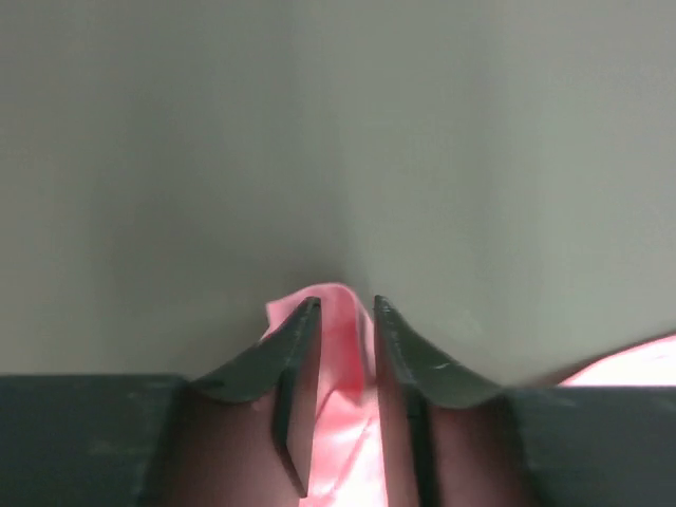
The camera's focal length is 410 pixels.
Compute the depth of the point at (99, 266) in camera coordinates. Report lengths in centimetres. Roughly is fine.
around 15 centimetres

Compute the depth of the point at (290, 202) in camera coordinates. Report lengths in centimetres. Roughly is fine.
around 16 centimetres

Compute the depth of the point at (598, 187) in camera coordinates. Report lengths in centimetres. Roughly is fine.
around 19 centimetres

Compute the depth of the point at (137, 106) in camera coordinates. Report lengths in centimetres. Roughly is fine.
around 15 centimetres

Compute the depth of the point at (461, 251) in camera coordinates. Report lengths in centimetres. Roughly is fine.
around 18 centimetres

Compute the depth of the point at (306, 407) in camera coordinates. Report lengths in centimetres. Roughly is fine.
around 10 centimetres

